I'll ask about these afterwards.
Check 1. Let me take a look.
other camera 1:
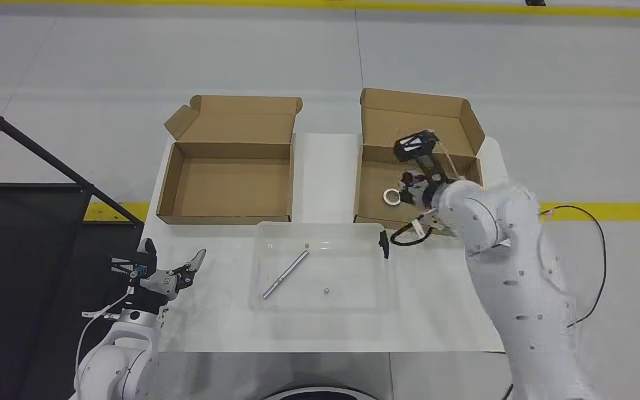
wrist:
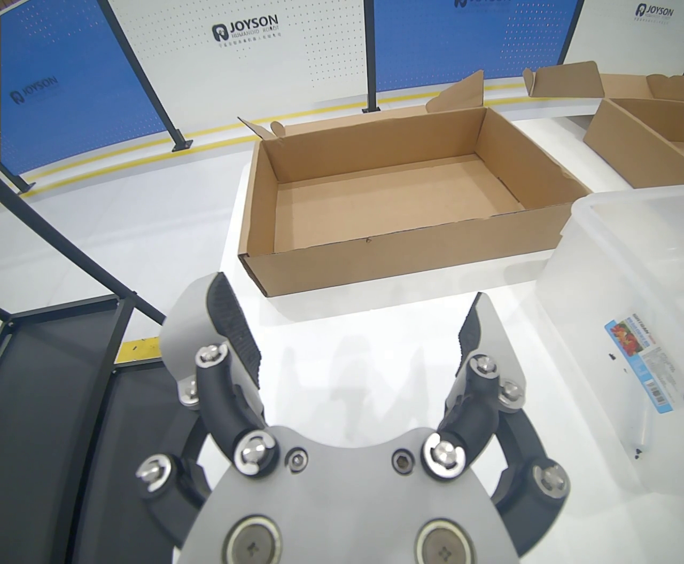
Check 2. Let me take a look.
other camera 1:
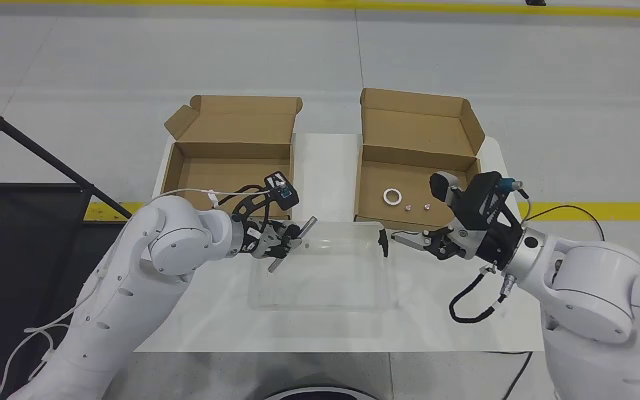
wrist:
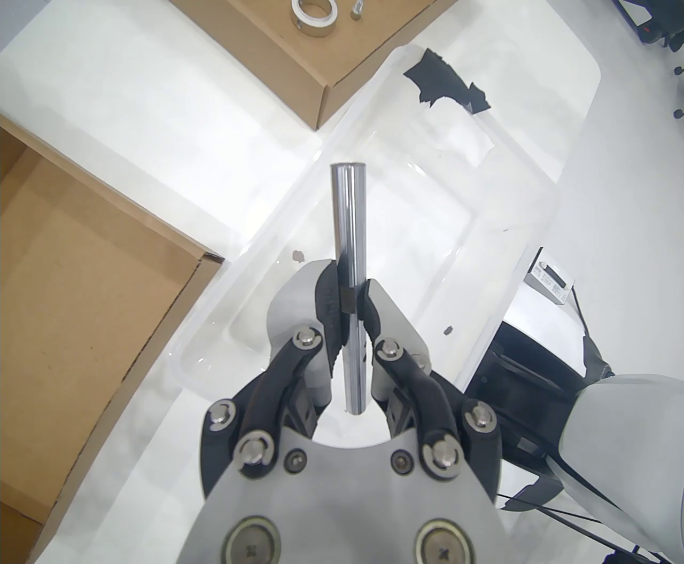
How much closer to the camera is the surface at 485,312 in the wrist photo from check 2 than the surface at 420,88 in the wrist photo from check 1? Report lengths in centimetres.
133.0 cm
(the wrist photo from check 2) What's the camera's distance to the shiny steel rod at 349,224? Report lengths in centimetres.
about 11.3 cm
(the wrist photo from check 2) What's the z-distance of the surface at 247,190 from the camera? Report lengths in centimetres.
about 25.3 cm
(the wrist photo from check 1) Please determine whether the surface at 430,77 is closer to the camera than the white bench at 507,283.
no
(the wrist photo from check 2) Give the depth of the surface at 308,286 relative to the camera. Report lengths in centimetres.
about 10.7 cm
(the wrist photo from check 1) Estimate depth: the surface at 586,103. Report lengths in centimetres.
about 164.8 cm
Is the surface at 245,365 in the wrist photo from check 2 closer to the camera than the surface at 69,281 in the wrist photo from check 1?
yes
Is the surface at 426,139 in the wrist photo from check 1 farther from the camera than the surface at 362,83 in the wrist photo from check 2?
yes
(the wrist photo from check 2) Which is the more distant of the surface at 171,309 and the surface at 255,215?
the surface at 255,215
